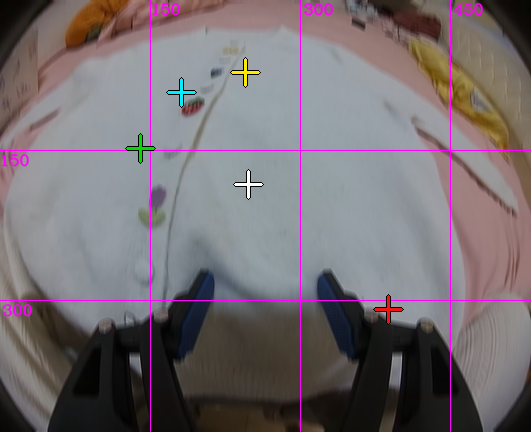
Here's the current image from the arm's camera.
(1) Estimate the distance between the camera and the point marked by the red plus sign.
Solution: 4.4 inches
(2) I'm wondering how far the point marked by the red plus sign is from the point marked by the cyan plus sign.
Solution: 10.5 inches
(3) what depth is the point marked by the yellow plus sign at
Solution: 7.6 inches
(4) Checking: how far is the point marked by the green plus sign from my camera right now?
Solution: 5.4 inches
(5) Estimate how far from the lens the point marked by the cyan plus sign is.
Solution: 6.7 inches
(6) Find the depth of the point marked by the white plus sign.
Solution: 5.4 inches
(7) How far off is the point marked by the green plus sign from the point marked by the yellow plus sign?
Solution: 5.9 inches
